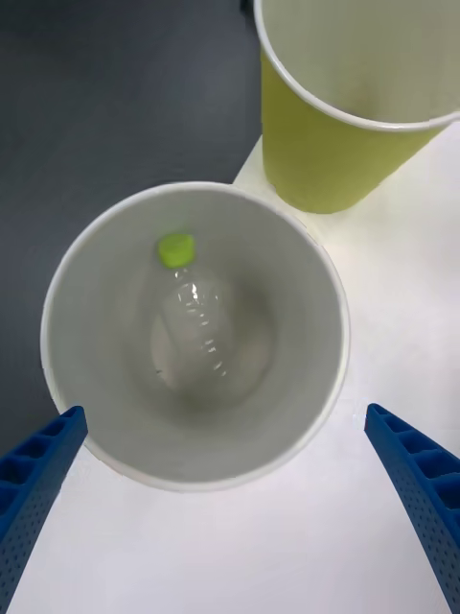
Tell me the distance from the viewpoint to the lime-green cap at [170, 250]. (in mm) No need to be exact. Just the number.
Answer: 321
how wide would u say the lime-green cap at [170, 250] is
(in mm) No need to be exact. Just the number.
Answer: 31
